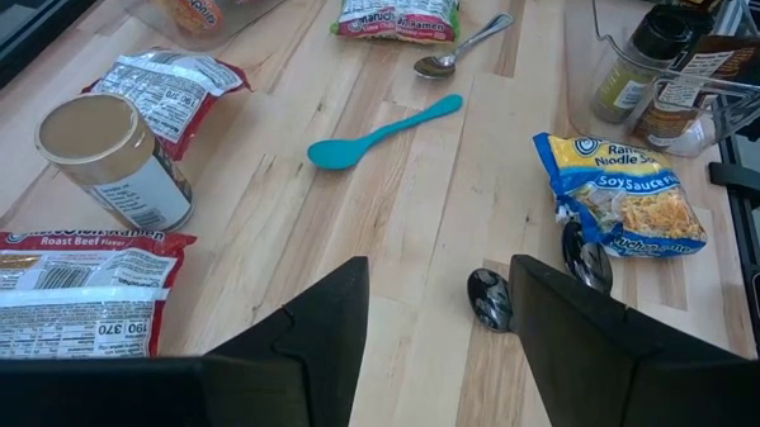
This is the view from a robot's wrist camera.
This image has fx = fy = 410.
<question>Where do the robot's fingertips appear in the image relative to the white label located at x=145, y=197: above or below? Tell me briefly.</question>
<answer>The robot's fingertips appear below the white label located at x=145, y=197 in the image.</answer>
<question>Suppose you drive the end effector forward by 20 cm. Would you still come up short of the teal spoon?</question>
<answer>yes</answer>
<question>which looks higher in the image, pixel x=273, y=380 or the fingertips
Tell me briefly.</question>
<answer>In the image, the fingertips appear higher than pixel x=273, y=380.</answer>
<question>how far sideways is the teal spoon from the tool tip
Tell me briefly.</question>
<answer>About 7.8 cm to the left.</answer>
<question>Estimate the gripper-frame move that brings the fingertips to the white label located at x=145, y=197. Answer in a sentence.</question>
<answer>The gripper should go 19.7 cm to the left, 3.9 cm down and 17.6 cm forward.</answer>
